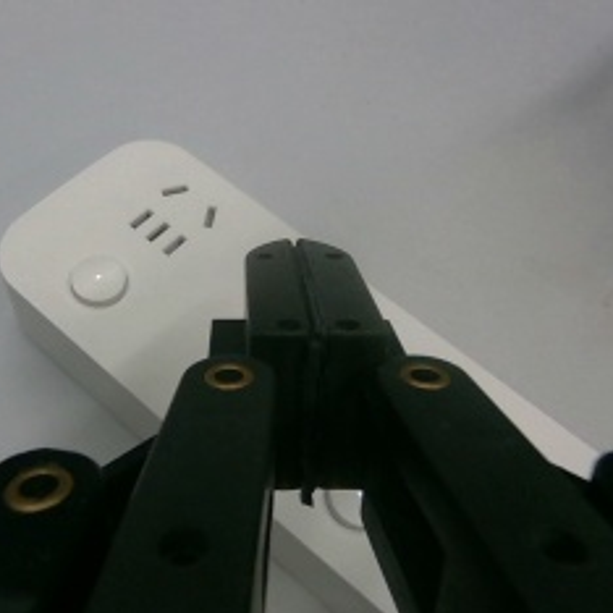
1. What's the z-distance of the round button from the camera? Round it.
15 cm
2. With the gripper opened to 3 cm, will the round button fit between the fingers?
Yes
